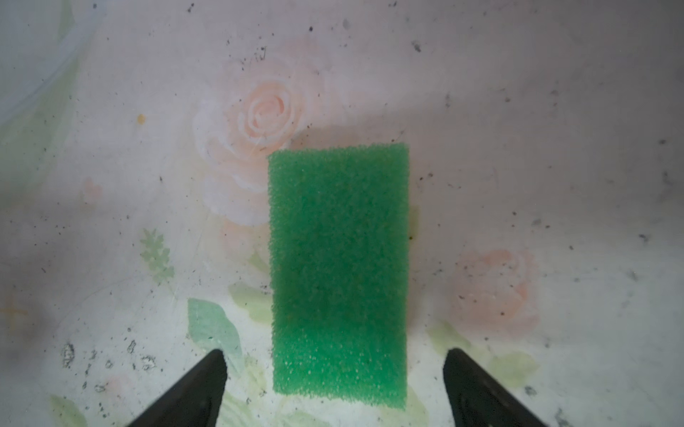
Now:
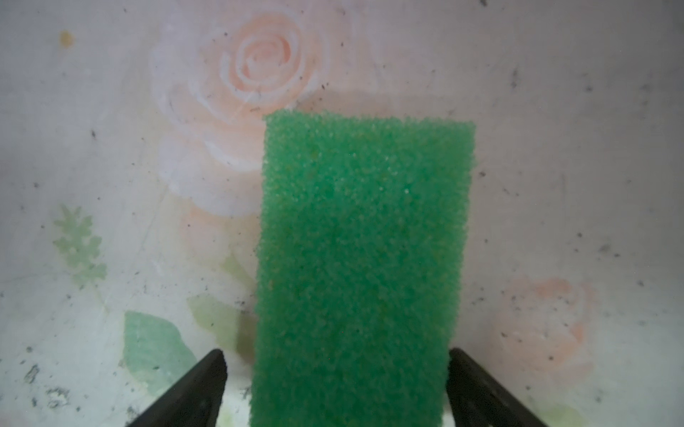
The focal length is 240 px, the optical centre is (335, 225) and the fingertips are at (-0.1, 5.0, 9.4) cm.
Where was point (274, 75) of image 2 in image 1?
[274, 123]
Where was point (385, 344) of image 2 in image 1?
[360, 304]
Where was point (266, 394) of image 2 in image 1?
[282, 345]
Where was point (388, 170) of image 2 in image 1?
[350, 182]
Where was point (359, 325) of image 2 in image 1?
[341, 291]
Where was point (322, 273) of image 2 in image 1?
[313, 257]
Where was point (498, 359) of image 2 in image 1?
[459, 317]
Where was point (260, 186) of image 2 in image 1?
[268, 202]
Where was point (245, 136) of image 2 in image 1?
[257, 168]
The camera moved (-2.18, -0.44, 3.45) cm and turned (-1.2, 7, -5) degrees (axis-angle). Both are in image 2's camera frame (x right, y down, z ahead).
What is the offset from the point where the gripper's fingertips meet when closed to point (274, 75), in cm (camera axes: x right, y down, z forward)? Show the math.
In image 1: (274, 123)
Lens distortion: small
Corrected for the turn = (274, 123) rotated by (1.2, -7, 5) degrees = (251, 107)
Shift in y = 107 - 75 = 32 px
Pixels from centre = 107 - 225 = -118 px
Depth = (focal length * move down - pixels from centre * move ahead) / shift = (240 * (-0.44) - (-118) * 3.45) / 32 = (-105.6 - (-407.1)) / 32 = 301.5 / 32 = 9.4 cm
Right of the camera ~ -2.4 cm
Down from the camera ~ -5.5 cm
Offset = (right, down, depth) - fingertips = (-2.4, -5.5, 9.4) - (-0.1, 5.0, 9.4) = (-2.3, -10.5, 0.0) cm
Is that point where the fingertips would close? no
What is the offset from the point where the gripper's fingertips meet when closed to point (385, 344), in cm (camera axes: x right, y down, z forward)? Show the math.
In image 1: (360, 304)
Lens distortion: small
Corrected for the turn = (360, 304) rotated by (1.2, -7, 5) degrees = (324, 299)
Shift in x = 324 - 385 = -61 px
Pixels from centre = 324 - 335 = -11 px
Depth = (focal length * move right - pixels from centre * move ahead) / shift = (240 * (-2.18) - (-11) * 3.45) / (-61) = (-523.2 - (-37.95)) / (-61) = -485.25 / (-61) = 8.0 cm
Right of the camera ~ 1.7 cm
Down from the camera ~ 3.7 cm
Offset = (right, down, depth) - fingertips = (1.7, 3.7, 8.0) - (-0.1, 5.0, 9.4) = (1.8, -1.3, -1.4) cm
Is that point where the fingertips would close? no
